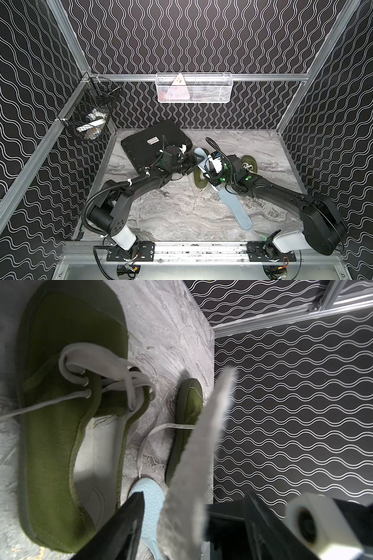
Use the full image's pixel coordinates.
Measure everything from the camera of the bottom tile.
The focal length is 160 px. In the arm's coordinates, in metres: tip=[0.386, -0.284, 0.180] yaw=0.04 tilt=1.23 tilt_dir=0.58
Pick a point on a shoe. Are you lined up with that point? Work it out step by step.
Shoe: pixel (54, 438)
Where the gripper would land if lowered straight down: (68, 474)
Error right in the image ≈ -0.010 m
Error up in the image ≈ 0.031 m
Image right, in the arm's axes = (cos(yaw), sin(yaw)) = (cos(0.04), sin(0.04)) = (0.999, 0.040)
Image up, in the arm's axes = (-sin(yaw), cos(yaw)) = (-0.040, 0.999)
Move = error right × image right + error up × image up = -0.010 × (0.999, 0.040) + 0.031 × (-0.040, 0.999) = (-0.011, 0.031) m
New position = tip + move = (0.386, -0.284) + (-0.011, 0.031) = (0.375, -0.253) m
Distance to move = √((-0.011)² + 0.031²) = 0.033 m
Lined up (within 0.02 m)? 0.033 ≥ 0.02, so no
